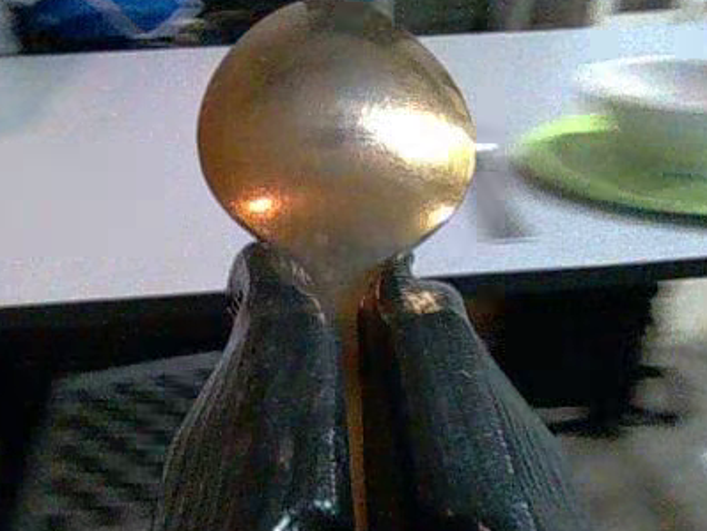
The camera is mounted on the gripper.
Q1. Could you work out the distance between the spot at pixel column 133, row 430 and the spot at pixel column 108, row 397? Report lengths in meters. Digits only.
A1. 0.081

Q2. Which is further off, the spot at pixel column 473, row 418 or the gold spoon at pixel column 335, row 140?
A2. gold spoon at pixel column 335, row 140

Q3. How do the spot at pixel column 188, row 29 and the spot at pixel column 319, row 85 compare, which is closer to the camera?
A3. spot at pixel column 319, row 85

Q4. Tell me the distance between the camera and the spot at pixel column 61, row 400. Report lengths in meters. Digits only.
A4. 0.978

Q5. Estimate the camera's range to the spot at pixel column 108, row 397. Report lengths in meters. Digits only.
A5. 0.977

